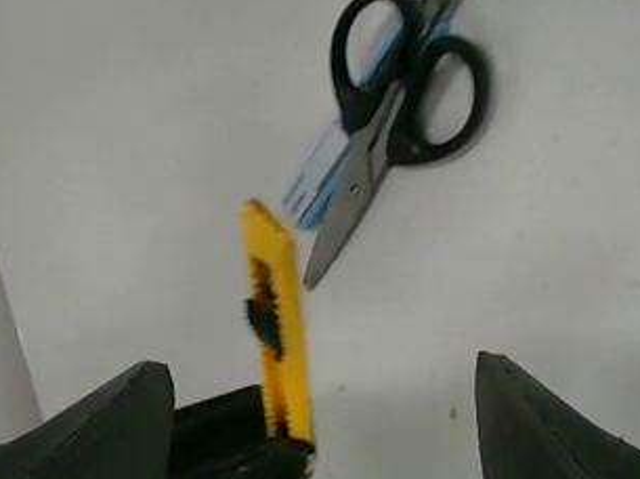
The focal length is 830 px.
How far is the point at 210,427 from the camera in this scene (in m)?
0.222

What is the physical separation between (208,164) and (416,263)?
148mm

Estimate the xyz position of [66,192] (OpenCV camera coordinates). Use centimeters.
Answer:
(-17.8, -3.3, 59.0)

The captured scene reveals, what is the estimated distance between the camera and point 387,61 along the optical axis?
295mm

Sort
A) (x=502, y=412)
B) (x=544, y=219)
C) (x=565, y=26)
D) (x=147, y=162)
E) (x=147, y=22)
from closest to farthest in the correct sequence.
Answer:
(x=502, y=412)
(x=565, y=26)
(x=544, y=219)
(x=147, y=22)
(x=147, y=162)

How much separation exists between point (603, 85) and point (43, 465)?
0.208m

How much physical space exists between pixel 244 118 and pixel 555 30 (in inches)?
7.05

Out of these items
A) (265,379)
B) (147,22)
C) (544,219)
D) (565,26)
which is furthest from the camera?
(147,22)

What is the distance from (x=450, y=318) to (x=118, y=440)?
22.4cm

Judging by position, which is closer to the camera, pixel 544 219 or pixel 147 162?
pixel 544 219

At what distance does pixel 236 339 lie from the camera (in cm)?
45.7

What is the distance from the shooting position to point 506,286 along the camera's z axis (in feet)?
0.980

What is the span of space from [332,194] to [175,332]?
19.9cm

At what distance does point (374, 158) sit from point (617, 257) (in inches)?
4.20

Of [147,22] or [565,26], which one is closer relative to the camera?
[565,26]

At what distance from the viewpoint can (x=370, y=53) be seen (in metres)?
0.324

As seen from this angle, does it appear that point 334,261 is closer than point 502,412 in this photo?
No

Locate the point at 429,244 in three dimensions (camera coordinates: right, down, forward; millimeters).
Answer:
(43, 2, 325)

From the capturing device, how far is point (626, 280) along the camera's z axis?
260 mm

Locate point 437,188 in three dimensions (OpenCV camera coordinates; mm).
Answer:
(45, -19, 314)

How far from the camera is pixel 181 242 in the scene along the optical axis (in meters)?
0.477

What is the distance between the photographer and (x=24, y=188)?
0.651 metres

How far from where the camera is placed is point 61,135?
0.573 m
